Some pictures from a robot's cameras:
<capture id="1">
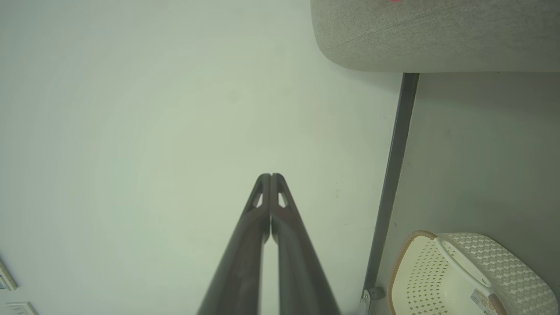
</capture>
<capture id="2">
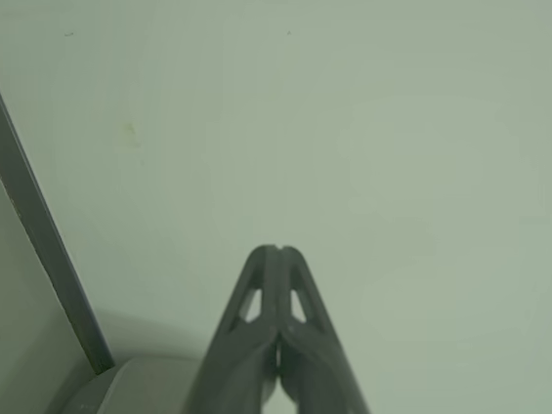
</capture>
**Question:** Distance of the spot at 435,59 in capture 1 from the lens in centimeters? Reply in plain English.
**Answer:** The z-distance from the camera to the spot at 435,59 in capture 1 is 23 cm.

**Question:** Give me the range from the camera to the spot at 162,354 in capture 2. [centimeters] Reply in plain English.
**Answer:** Along the camera's viewing axis, the spot at 162,354 in capture 2 is 79 cm out.

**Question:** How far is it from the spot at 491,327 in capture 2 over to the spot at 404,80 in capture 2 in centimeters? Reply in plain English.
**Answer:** The distance of the spot at 491,327 in capture 2 from the spot at 404,80 in capture 2 is about 37 cm.

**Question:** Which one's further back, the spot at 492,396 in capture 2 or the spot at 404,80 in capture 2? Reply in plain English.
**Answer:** Between the spot at 492,396 in capture 2 and the spot at 404,80 in capture 2, the object deeper in the scene is the spot at 492,396 in capture 2.

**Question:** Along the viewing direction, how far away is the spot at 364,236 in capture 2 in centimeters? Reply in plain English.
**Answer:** The distance from the camera to the spot at 364,236 in capture 2 is 66 cm.

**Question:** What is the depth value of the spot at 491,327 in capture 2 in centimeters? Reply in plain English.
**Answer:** The distance from the camera to the spot at 491,327 in capture 2 comes out to 67 cm.

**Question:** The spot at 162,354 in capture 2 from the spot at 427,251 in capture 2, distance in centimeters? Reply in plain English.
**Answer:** Going straight from the spot at 162,354 in capture 2 to the spot at 427,251 in capture 2 covers 46 cm.

